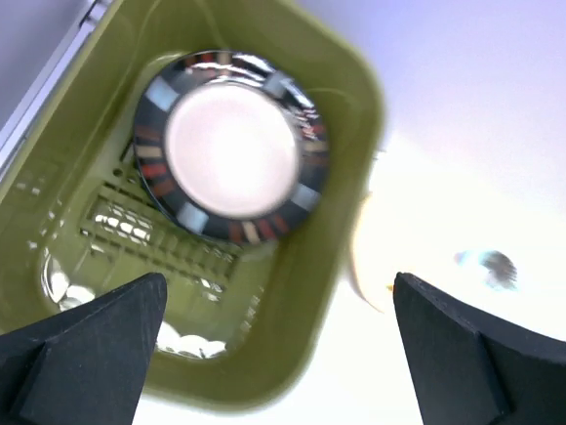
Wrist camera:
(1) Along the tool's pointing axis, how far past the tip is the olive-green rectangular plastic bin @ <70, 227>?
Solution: 18.3 cm or so.
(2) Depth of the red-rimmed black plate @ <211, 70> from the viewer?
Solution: Estimated at 42.5 cm.
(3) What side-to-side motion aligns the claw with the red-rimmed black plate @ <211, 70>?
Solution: 8.6 cm to the left or so.
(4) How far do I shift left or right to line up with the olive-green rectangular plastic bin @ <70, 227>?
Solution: Something like 23.1 cm to the left.
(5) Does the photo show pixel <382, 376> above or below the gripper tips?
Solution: Pixel <382, 376> appears below the gripper tips in the photo.
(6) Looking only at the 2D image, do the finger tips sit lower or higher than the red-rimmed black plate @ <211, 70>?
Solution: In the 2D image, the finger tips appear lower than the red-rimmed black plate @ <211, 70>.
